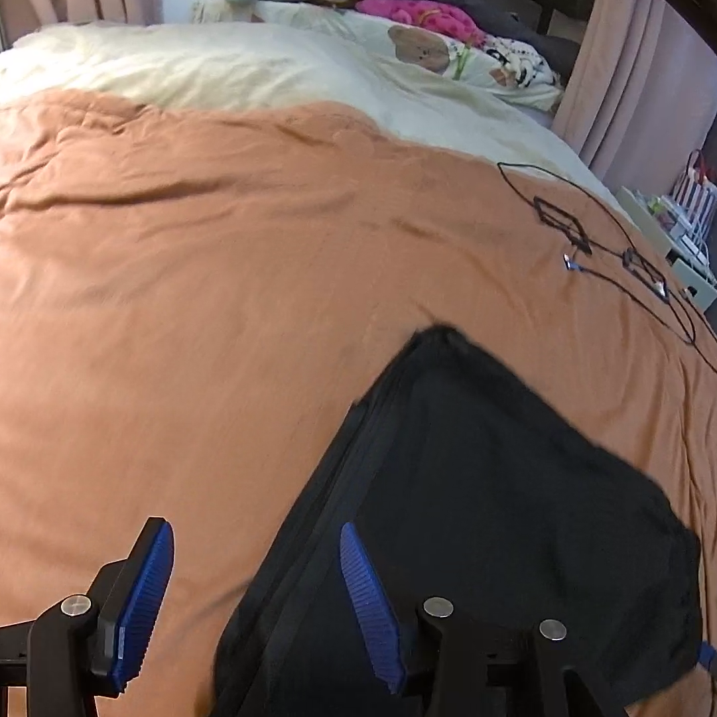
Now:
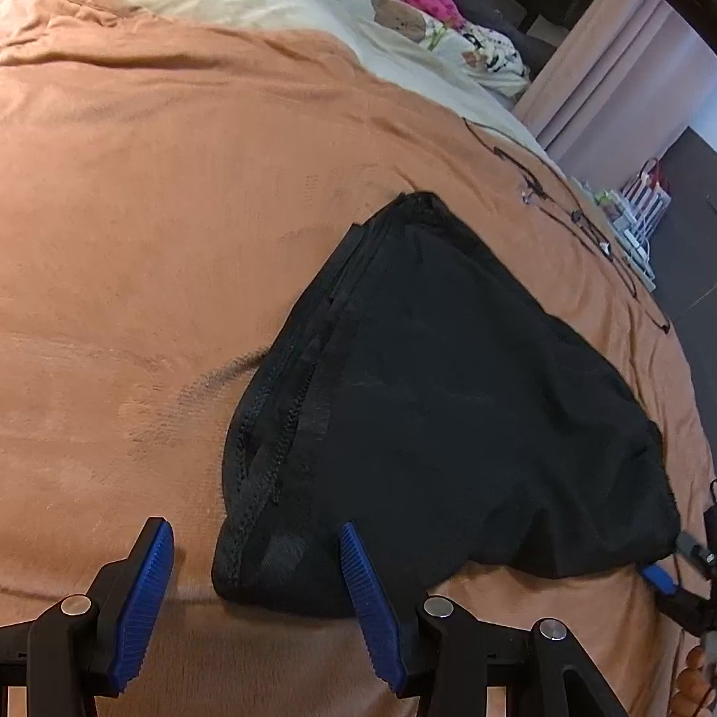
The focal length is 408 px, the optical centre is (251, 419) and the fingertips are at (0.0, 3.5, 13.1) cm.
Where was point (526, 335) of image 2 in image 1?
[538, 498]
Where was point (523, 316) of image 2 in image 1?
[538, 474]
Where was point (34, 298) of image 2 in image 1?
[64, 526]
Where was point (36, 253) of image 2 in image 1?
[60, 474]
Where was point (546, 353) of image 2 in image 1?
[556, 516]
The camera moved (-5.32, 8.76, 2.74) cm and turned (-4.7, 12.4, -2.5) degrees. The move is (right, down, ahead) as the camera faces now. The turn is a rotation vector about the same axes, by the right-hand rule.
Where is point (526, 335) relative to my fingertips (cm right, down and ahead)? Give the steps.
Same point in image 1: (538, 498)
Lens distortion: too large to triangulate
Depth by eye ≈ 22.3 cm
Right of the camera ≈ 18.5 cm
Down from the camera ≈ -5.6 cm
From the fingertips = (right, down, depth) − fingertips = (18.5, -5.6, 22.3) − (0.0, 3.5, 13.1) = (18.5, -9.1, 9.2) cm
Would the fingertips close on that exact spot? no
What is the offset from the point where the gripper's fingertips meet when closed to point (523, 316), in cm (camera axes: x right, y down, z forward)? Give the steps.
Same point in image 1: (538, 474)
Lens distortion: too large to triangulate
Depth by eye ≈ 22.8 cm
Right of the camera ≈ 18.8 cm
Down from the camera ≈ -7.1 cm
From the fingertips = (right, down, depth) − fingertips = (18.8, -7.1, 22.8) − (0.0, 3.5, 13.1) = (18.8, -10.6, 9.7) cm
Would the fingertips close on that exact spot? no
